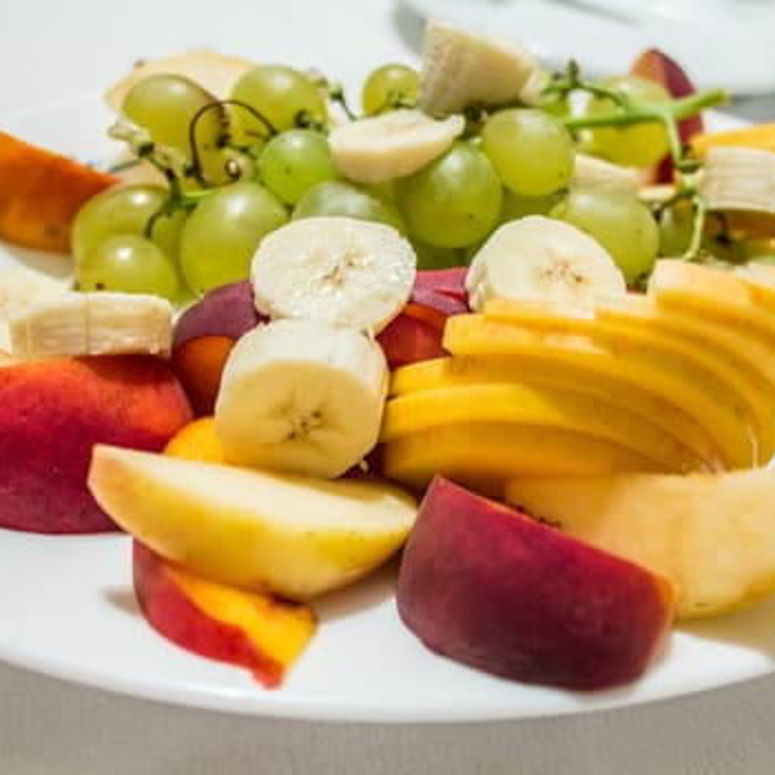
Question: How far into the scene is the peach slice with red skin located at (25,437), counting from the camera (centimeters)? Just the number.
Answer: 31.7

Question: The green grape located at (226,233): how long (centimeters)? Just the number.
Answer: 2.8

Question: the banana slice located at (302,397) how wide
Use centimeters. Just the number.
Answer: 3.2

Question: Tell which is farther away: the green grape located at (226,233) or the banana slice located at (302,397).
Answer: green grape

Question: What's the distance to the apple slice located at (705,523) from the camera position (centimeters)? Just the number.
Answer: 30.4

Question: Guess how far the grape cluster is from the lens. Use centimeters. Just the number.
Answer: 39.8

